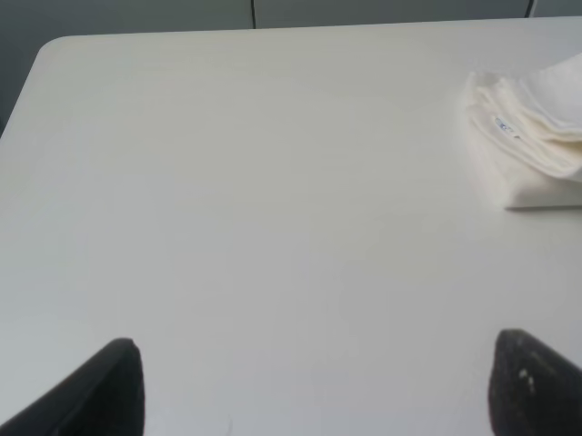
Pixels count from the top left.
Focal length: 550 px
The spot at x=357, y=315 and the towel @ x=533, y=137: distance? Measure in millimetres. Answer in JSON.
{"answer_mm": 228}
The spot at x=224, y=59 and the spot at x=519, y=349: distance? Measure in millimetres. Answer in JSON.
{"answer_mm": 535}
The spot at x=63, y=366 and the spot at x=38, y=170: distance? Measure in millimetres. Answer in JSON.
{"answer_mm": 193}
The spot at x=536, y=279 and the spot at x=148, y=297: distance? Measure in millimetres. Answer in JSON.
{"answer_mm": 293}
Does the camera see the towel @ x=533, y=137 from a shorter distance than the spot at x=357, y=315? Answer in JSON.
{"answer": false}
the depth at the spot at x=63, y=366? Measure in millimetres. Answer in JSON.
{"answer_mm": 373}
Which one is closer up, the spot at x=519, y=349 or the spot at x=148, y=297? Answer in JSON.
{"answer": "spot at x=519, y=349"}
